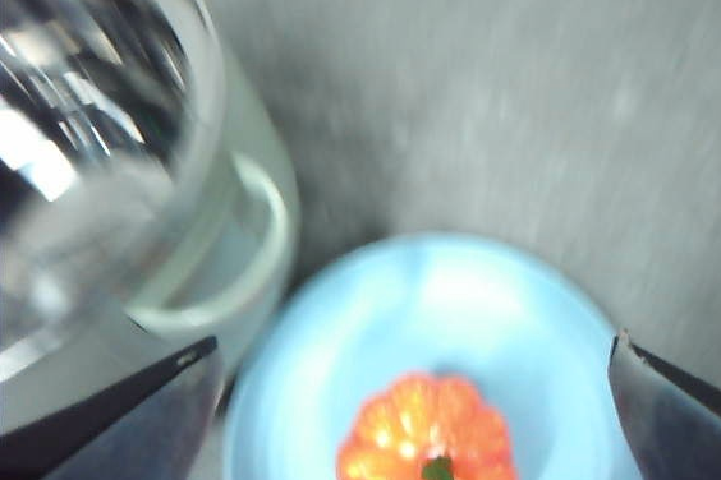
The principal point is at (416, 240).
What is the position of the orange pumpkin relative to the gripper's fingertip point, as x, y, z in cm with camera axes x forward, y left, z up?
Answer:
(10.5, -0.4, -5.6)
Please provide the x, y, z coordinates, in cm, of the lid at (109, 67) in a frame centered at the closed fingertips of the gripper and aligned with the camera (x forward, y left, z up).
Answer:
(18.6, 17.0, 12.2)
